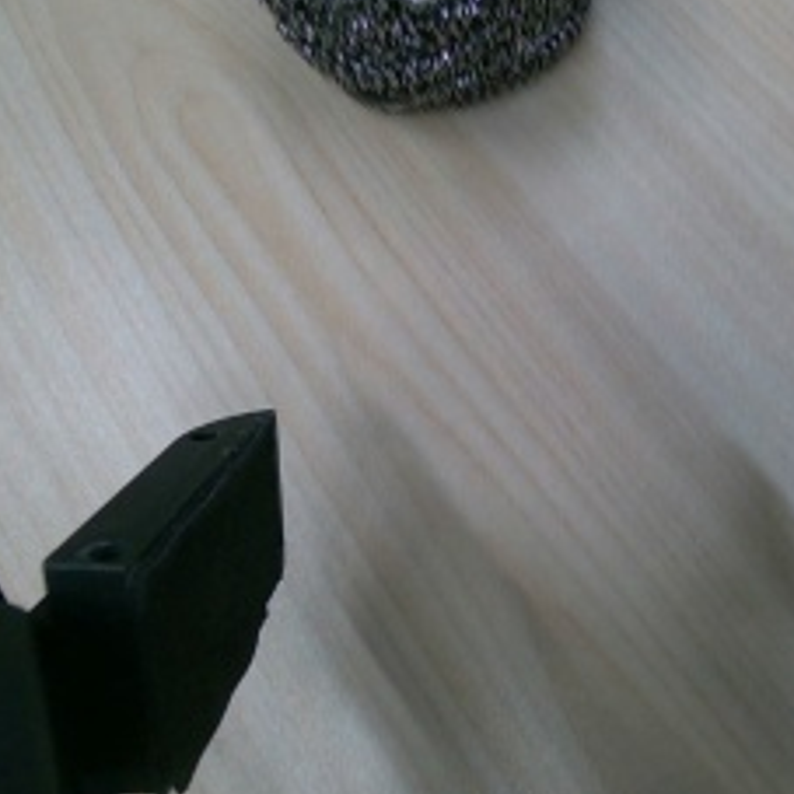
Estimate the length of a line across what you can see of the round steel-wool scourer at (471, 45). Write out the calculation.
Actual size ≈ 4.7 cm
Edges: (292, 45), (571, 45)
Size in the image = 571 − 292 = 279 px
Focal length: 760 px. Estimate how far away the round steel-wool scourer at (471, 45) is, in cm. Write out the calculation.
Distance = focal length × actual size ÷ size in the image = 760 × 4.7 ÷ 279 = 12.8 cm
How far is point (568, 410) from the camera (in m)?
0.123
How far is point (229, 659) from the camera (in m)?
0.077
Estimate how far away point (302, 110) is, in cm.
13.7
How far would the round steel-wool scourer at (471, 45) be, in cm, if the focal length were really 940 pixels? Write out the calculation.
Distance = focal length × actual size ÷ size in the image = 940 × 4.7 ÷ 279 = 15.8 cm
